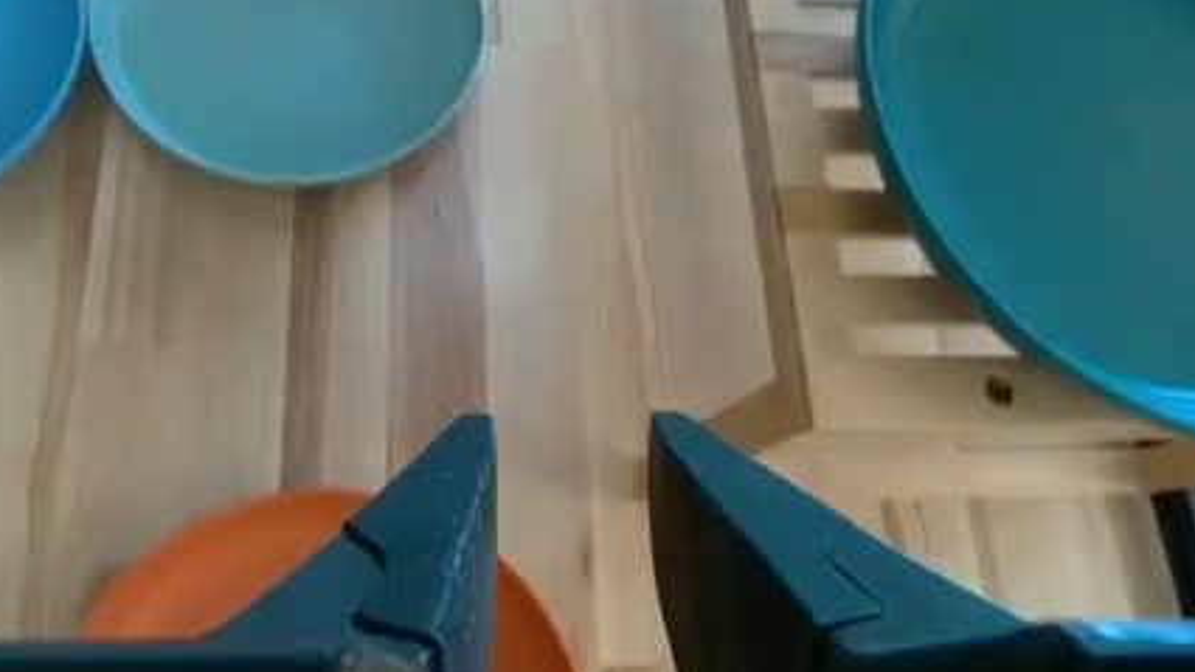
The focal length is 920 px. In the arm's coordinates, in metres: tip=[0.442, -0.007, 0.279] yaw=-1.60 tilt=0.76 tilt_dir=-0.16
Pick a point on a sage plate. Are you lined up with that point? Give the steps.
Sage plate: at (285, 15)
Going straight down, the gripper lands at: (430, 608)
Error right in the image ≈ -0.082 m
Error up in the image ≈ 0.279 m
Image right, in the arm's axes = (cos(yaw), sin(yaw)) = (cos(-1.60), sin(-1.60)) = (-0.029, -1.000)
Image up, in the arm's axes = (-sin(yaw), cos(yaw)) = (1.000, -0.029)
Move = error right × image right + error up × image up = -0.082 × (-0.029, -1.000) + 0.279 × (1.000, -0.029) = (0.281, 0.074) m
Target = tip + move = (0.442, -0.007) + (0.281, 0.074) = (0.723, 0.067) m
Distance to move = √(0.281² + 0.074²) = 0.291 m
Lined up (within 0.02 m)? 0.291 ≥ 0.02, so no
